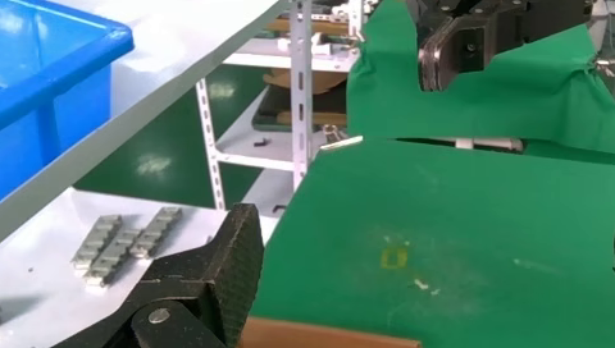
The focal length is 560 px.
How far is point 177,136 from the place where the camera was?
2579mm

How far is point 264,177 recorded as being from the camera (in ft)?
7.130

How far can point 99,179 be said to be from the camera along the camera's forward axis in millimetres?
2300

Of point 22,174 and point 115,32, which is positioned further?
point 115,32

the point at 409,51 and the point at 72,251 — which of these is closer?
the point at 72,251

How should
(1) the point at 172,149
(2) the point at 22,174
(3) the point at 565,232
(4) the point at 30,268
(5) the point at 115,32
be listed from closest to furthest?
(2) the point at 22,174 < (5) the point at 115,32 < (3) the point at 565,232 < (4) the point at 30,268 < (1) the point at 172,149

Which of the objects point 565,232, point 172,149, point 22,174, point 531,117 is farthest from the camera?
point 172,149

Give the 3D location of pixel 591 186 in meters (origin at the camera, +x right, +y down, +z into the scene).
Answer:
(0.427, 0.018, 0.783)

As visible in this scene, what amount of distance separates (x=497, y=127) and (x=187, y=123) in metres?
1.673

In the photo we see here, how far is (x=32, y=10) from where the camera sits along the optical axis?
1.347ft

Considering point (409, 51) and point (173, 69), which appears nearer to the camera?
point (173, 69)

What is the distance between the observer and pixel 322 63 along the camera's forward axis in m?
1.478

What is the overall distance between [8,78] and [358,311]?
1.251 feet

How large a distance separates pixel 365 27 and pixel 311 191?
2.412 ft

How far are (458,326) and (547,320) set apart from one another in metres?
0.100

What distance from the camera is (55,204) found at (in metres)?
1.026

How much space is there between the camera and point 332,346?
1.705ft

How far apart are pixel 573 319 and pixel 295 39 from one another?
499mm

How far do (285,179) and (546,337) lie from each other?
163.3cm

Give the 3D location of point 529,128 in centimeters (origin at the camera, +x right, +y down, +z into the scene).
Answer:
(55.2, -11.4, 131.8)

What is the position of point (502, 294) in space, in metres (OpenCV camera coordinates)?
(0.223, 0.139, 0.608)

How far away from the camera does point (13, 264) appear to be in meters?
0.896

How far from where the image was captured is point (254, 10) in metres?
0.610
